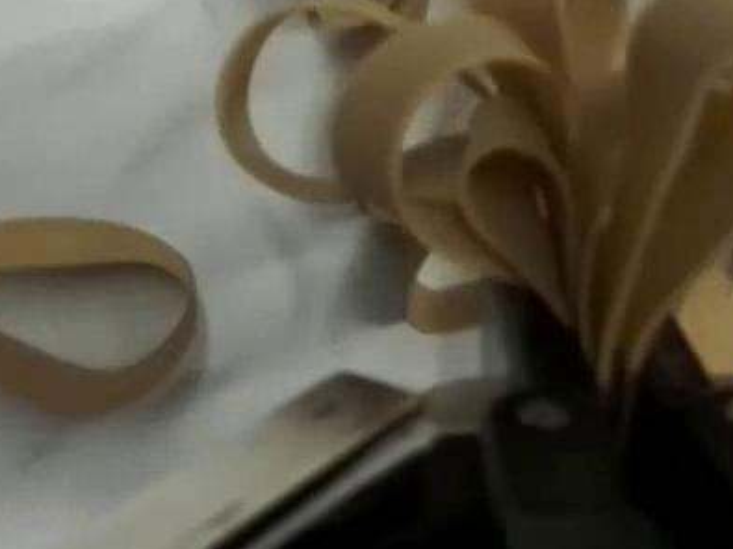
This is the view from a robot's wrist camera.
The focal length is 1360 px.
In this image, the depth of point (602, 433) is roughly twelve centimetres.
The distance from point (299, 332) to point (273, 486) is fourteen centimetres.
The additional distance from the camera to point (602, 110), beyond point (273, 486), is three centimetres.
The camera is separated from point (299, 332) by twenty-six centimetres.
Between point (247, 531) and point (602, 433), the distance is three centimetres.
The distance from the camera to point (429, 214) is fifteen centimetres.
